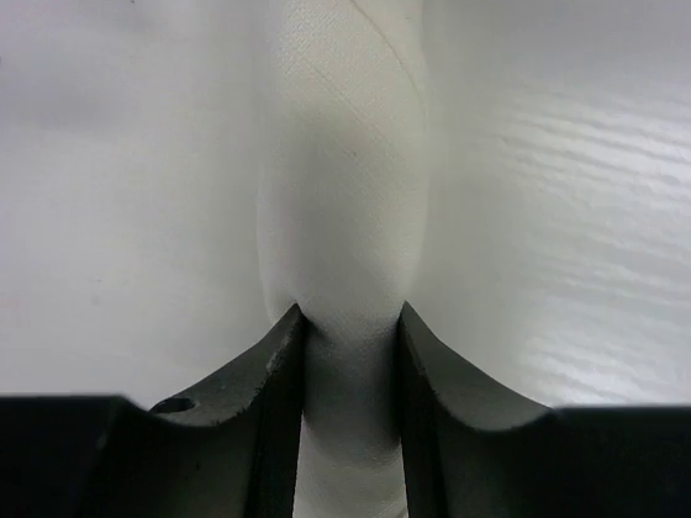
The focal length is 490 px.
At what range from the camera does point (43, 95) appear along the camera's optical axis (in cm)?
17.7

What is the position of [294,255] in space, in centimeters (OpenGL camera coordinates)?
(-1.4, 0.1, -13.5)

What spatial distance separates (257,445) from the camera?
0.07 m

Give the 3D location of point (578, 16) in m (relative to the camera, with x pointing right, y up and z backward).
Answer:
(0.063, 0.066, -0.128)

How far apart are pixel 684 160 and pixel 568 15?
50 millimetres

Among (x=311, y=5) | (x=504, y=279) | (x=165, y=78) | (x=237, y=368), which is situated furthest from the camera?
(x=165, y=78)

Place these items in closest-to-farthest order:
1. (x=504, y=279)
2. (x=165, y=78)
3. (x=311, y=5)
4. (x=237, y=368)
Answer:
(x=237, y=368) → (x=311, y=5) → (x=504, y=279) → (x=165, y=78)

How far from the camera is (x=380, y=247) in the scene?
13.8 centimetres

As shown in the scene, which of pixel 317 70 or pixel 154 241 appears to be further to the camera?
pixel 154 241

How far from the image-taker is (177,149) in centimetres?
16.6

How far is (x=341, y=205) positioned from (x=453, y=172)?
37mm

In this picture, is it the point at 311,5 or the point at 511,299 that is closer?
the point at 311,5

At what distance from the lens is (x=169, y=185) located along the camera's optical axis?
16.8cm

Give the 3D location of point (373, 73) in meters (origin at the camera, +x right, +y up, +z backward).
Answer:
(0.007, 0.050, -0.128)

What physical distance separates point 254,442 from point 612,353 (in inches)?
4.47

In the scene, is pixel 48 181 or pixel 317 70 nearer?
pixel 317 70

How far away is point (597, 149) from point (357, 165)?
6.7 centimetres

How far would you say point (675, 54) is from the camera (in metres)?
0.12

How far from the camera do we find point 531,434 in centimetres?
4.1

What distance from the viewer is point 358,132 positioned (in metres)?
0.13

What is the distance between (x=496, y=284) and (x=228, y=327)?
0.09 meters

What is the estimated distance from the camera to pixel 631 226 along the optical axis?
5.19 inches
